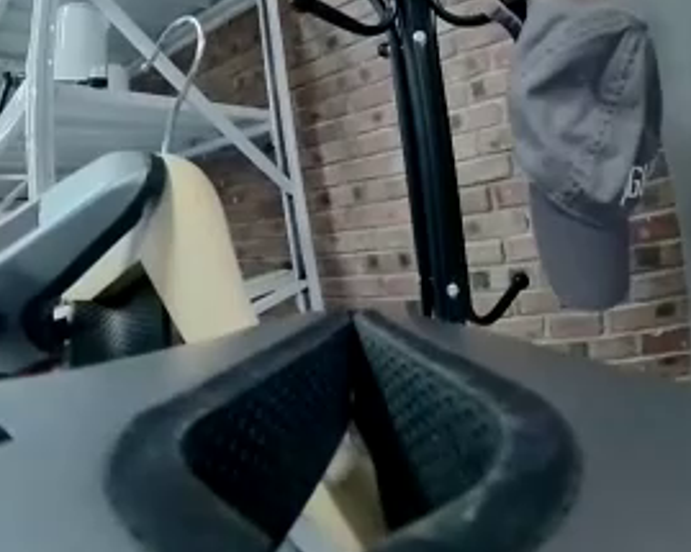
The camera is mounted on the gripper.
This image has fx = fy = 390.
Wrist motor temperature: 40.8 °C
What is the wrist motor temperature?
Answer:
40.8 °C
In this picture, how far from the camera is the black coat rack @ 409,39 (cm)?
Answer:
~31.7 centimeters
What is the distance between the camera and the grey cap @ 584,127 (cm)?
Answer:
~24.3 centimeters
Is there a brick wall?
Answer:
Yes, a brick wall is visible in the background.
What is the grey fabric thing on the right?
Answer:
It is a baseball cap.
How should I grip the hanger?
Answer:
Gently, around its cream-coloured shoulder.
